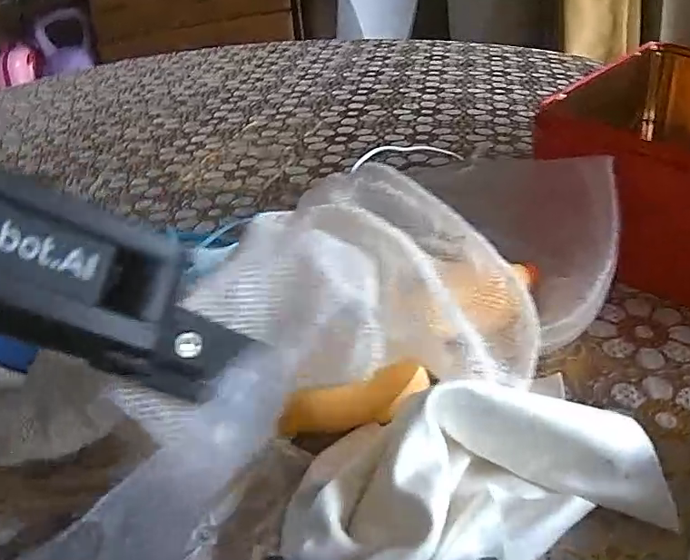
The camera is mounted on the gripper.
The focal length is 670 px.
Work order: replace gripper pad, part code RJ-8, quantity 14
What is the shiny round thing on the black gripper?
It is a metal screw.
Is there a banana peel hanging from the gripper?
No, there isn't a banana peel hanging from the gripper.
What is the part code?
RJ-8
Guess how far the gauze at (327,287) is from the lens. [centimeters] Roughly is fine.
19 cm
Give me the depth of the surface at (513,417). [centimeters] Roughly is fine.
18 cm
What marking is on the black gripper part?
White letters reading "bot.AI"
